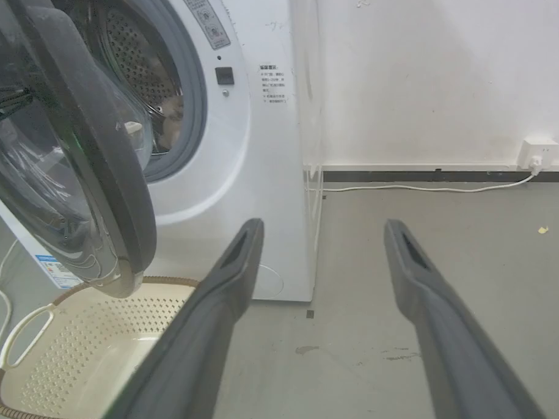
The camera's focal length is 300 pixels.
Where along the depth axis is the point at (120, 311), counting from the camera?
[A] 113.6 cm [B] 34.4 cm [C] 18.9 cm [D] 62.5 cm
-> D
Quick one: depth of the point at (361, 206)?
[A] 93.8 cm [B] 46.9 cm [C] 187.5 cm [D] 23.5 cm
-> A
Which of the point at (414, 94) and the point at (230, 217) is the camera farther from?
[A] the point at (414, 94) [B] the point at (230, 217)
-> A
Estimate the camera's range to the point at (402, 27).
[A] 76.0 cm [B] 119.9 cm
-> A
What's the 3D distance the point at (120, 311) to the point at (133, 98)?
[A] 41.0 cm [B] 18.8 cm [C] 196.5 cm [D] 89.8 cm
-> A
